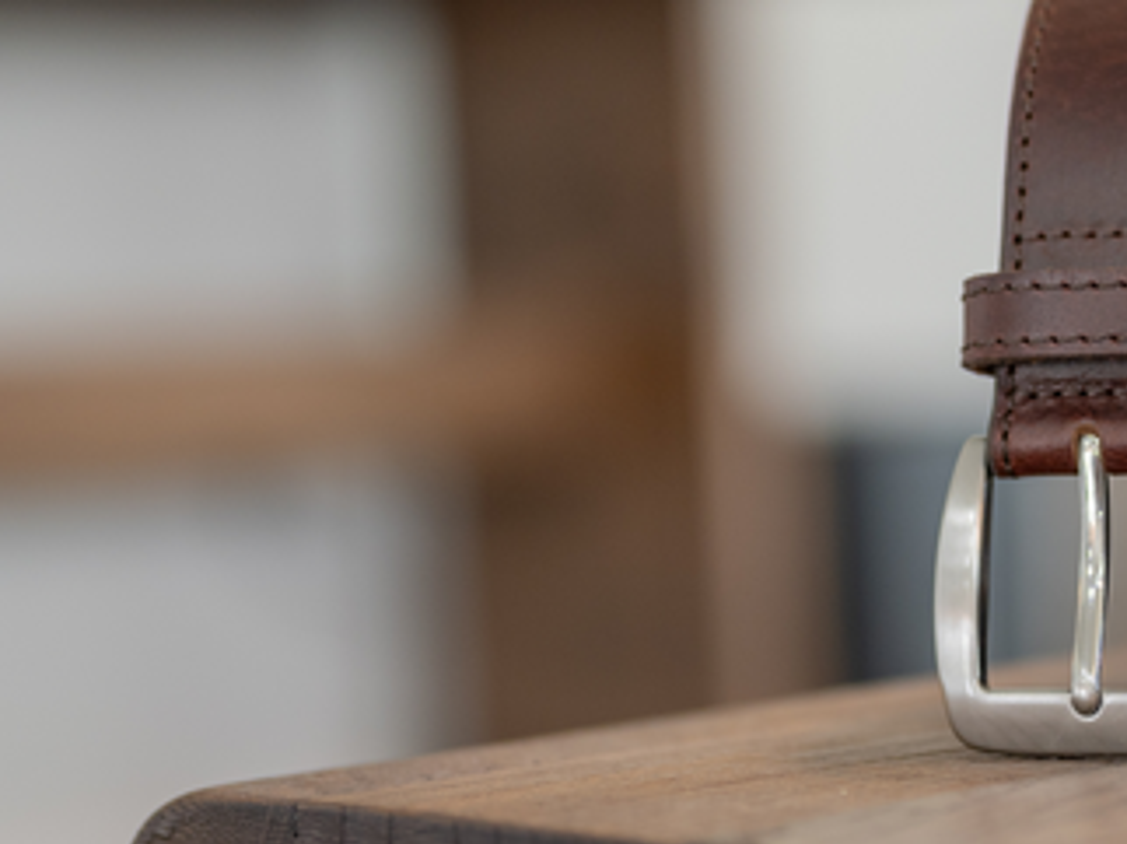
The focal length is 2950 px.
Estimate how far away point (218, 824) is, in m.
0.448
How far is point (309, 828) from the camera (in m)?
0.439
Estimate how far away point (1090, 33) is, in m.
0.497
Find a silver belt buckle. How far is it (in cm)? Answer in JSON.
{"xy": [1086, 698], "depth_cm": 46.8}
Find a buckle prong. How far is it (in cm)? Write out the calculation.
Location: (1090, 576)
Opposite edges: (1086, 712), (1090, 432)
Size in pixels = sqrt((1090 - 1086)**2 + (712 - 432)**2) = 280 px
Real size ~ 4.4 cm
Depth = focal length * real size / size in pixels = 2950 * 4.4 / 280 = 46.4 cm
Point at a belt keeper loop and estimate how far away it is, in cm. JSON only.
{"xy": [1100, 316], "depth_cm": 47.6}
